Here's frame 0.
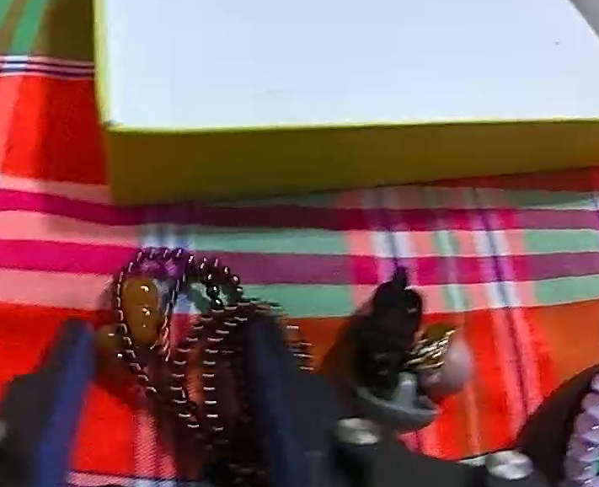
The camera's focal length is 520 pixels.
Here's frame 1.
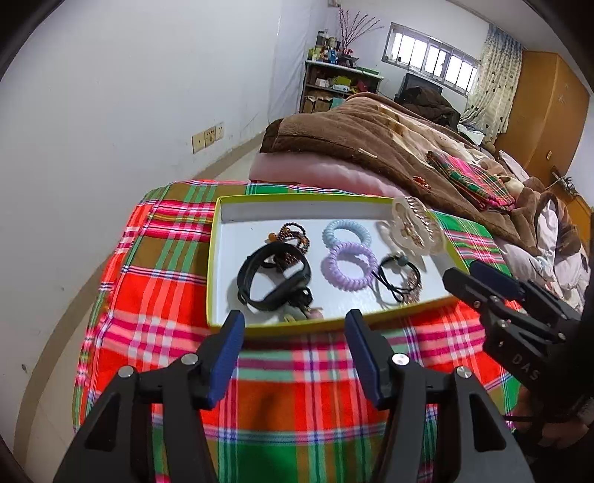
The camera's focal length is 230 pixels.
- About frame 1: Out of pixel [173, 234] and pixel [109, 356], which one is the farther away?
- Pixel [173, 234]
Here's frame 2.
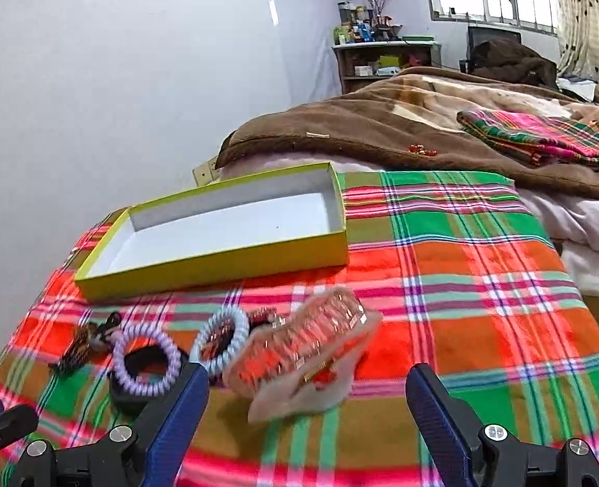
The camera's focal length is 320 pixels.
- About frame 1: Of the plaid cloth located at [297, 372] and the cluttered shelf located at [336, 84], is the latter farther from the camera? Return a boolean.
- True
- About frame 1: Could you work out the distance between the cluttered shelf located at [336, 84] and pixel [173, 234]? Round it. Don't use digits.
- Ninety inches
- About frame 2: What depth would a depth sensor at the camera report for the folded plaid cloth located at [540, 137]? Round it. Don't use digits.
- Eighteen inches
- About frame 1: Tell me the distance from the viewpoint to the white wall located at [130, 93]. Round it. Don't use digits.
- Eighteen inches
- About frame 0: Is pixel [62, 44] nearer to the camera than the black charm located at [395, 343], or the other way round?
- The black charm located at [395, 343]
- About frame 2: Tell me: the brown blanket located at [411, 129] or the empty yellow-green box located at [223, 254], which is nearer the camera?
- The empty yellow-green box
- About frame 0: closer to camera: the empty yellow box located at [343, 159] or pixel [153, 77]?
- The empty yellow box located at [343, 159]
